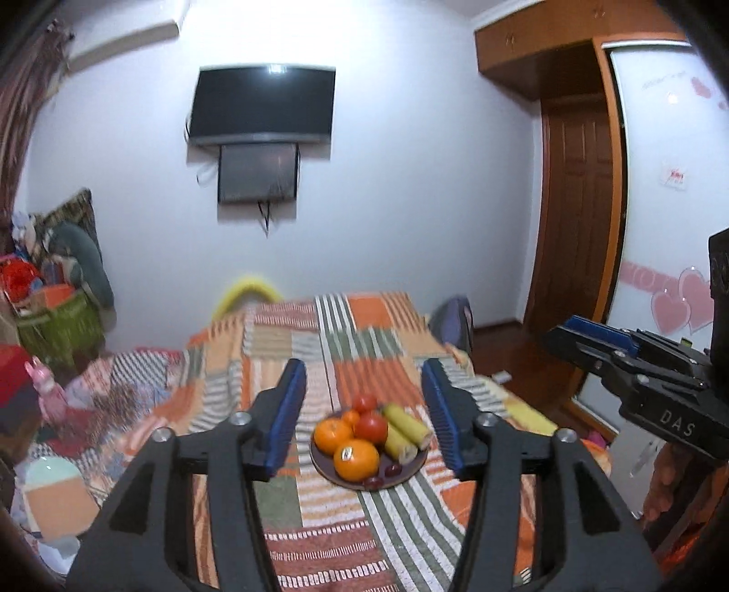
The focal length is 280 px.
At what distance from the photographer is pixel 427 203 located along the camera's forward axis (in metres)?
1.63

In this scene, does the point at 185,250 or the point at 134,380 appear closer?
the point at 134,380

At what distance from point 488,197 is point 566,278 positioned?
86.3 centimetres

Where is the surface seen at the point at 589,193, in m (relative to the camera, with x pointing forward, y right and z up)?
(1.428, 1.603, 0.717)

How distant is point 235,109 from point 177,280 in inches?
36.47

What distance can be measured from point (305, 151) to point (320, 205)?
305mm

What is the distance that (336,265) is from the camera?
1.55 metres

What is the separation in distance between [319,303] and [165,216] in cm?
102.3

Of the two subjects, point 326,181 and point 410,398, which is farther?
point 326,181

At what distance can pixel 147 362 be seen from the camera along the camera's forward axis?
0.70 m

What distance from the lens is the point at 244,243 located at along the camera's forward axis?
1334mm

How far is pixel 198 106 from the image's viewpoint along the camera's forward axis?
0.96 meters

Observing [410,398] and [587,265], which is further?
[587,265]

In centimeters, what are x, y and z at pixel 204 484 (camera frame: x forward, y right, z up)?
(30.1, -24.8, -29.3)

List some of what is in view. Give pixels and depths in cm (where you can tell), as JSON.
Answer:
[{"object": "bedspread", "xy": [319, 538]}, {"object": "dark brown plate", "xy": [410, 469], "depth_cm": 35.5}]

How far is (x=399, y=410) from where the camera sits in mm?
451

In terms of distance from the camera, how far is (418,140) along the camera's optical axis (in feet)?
4.86

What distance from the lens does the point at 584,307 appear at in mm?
1571
